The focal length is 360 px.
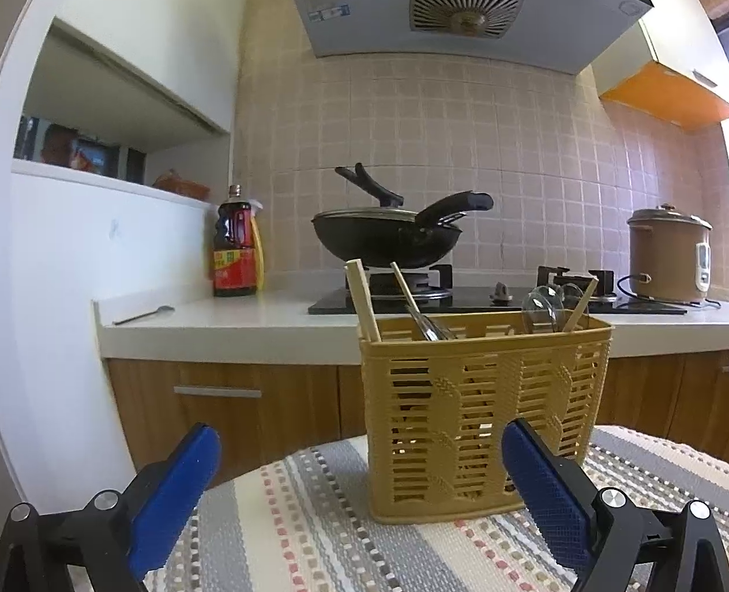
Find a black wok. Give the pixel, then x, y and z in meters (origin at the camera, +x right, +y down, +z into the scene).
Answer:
(385,234), at (0.037, -0.109, 0.621)

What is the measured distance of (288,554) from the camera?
0.195 metres

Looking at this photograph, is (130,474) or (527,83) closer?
(130,474)

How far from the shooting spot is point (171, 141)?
0.943 meters

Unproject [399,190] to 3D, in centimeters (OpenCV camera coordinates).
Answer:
(10.1, -30.9, 100.0)

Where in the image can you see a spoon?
(154, 312)

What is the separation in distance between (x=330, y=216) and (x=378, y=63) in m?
0.682

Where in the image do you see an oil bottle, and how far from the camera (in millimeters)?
[233, 245], 848 millimeters

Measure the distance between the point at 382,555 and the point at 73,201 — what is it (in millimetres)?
607

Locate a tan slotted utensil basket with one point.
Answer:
(483,413)

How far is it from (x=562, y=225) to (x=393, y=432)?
1019 mm

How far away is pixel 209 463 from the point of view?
0.316ft

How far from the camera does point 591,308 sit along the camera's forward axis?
52.9cm

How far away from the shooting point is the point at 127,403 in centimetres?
48.4

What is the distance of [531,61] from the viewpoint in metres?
0.913

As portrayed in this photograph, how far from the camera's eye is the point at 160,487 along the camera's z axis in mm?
68

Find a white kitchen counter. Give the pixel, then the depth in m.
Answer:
[247, 326], 0.442 m

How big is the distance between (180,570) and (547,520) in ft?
0.784

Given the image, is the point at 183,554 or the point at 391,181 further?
the point at 391,181

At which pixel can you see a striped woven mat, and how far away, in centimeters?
(339,591), 16.3 centimeters

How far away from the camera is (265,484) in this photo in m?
0.278

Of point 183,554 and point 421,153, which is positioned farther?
point 421,153

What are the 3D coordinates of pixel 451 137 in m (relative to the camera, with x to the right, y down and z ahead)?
(0.260, -0.483, 0.975)
